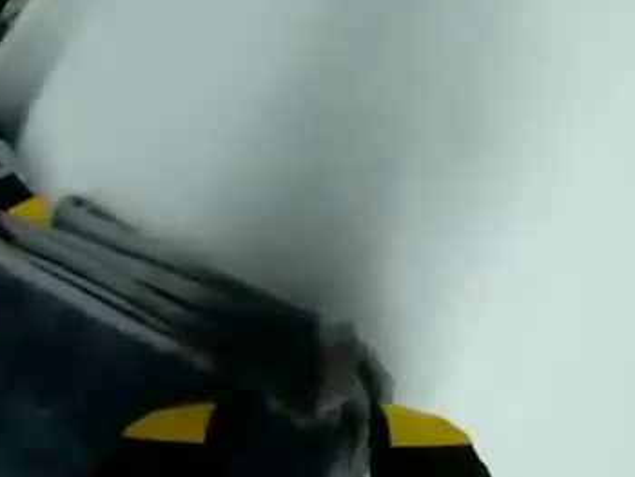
So how far is the spot at (33, 452) from the spot at (438, 363)? Use millimeters.
172 millimetres
At what distance from the camera does the spot at (178, 428) appear? Use millimeters.
89 millimetres
Report the depth value at the spot at (234, 19). Use millimeters.
192 millimetres
For this image, determine the depth of the spot at (236, 104). Use millimeters.
184 millimetres
Estimate depth: the spot at (438, 363). Use millimeters.
157 millimetres
Compared to the spot at (33, 452), how much farther from the lens is the spot at (387, 82)? Use millimeters.
76 millimetres
Camera-to-spot at (601, 234) range? Use millimeters.
155 millimetres
